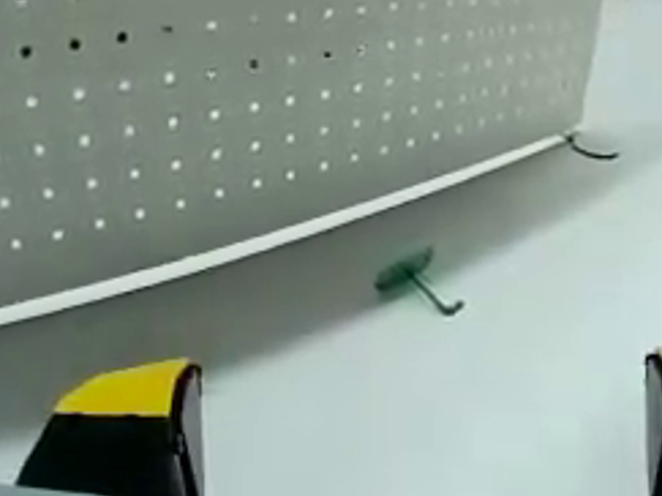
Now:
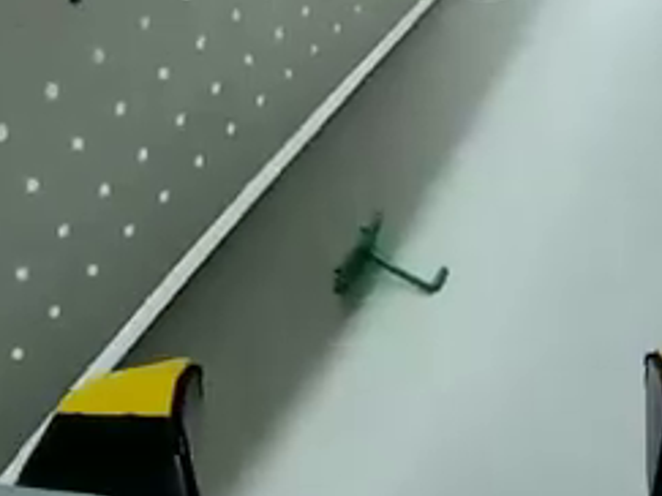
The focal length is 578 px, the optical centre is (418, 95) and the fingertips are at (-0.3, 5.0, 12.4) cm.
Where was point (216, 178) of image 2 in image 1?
[300, 195]
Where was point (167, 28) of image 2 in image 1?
[307, 71]
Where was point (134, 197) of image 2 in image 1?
[235, 172]
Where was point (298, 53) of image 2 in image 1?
[398, 138]
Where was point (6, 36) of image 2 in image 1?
[194, 23]
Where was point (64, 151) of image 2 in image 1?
[203, 114]
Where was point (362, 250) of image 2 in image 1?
[409, 269]
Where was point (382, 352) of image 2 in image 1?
[390, 335]
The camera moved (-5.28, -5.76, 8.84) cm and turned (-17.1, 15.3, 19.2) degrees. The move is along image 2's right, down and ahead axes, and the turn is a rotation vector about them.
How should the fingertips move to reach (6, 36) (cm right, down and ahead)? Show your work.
Same point in image 1: (194, 23)
Lens distortion: too large to triangulate
Depth by eye ≈ 16.0 cm
Right of the camera ≈ -14.1 cm
Down from the camera ≈ -2.0 cm
From the fingertips = (right, down, depth) - fingertips = (-14.1, -2.0, 16.0) - (-0.3, 5.0, 12.4) = (-13.8, -7.0, 3.6) cm
Between the fingers? no
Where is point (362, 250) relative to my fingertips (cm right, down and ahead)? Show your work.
Same point in image 1: (409, 269)
Lens distortion: small
With the camera's turn undone = (409, 269) rotated by (17.1, -15.3, -19.2) degrees = (285, 115)
Shift in y = 115 - 250 = -135 px
Pixels from centre = 115 - 95 = 20 px
Depth = (focal length × move down - pixels from centre × move ahead) / shift = (578 × (-5.76) - 20 × 8.84) / (-135) = (-3329.28 - 176.8) / (-135) = -3506.08 / (-135) = 26.0 cm
Right of the camera ≈ -2.6 cm
Down from the camera ≈ 7.2 cm
From the fingertips = (right, down, depth) - fingertips = (-2.6, 7.2, 26.0) - (-0.3, 5.0, 12.4) = (-2.3, 2.2, 13.6) cm
Between the fingers? no
